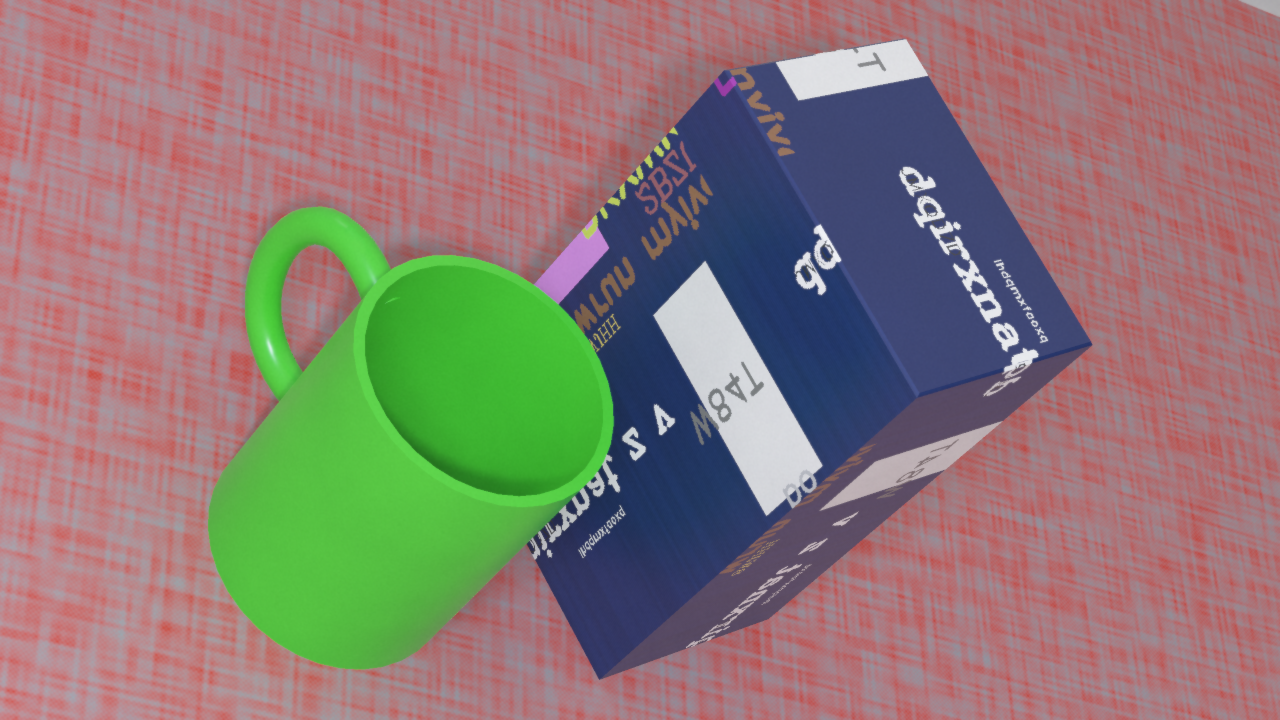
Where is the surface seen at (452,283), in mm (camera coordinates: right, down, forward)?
(-48, -20, 724)

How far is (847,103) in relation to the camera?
721mm

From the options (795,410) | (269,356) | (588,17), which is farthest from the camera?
(588,17)

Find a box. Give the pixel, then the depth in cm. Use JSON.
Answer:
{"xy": [786, 344], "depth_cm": 70.7}

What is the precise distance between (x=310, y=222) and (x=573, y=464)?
0.092 meters

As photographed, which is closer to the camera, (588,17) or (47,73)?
(47,73)

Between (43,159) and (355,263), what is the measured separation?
11.9 centimetres

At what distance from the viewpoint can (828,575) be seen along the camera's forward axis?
854 millimetres

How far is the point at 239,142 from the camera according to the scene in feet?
2.707

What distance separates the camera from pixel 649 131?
917 millimetres

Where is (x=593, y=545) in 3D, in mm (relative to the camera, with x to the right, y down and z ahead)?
(-13, 51, 778)

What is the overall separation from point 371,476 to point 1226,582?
14.54 inches

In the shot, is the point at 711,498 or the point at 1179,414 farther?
the point at 1179,414

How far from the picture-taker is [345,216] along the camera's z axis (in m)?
0.725

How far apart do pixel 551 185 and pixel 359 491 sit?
0.695 ft

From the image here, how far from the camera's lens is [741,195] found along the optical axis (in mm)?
708

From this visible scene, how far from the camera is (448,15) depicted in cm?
89.7

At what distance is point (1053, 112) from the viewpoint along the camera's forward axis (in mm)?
1032
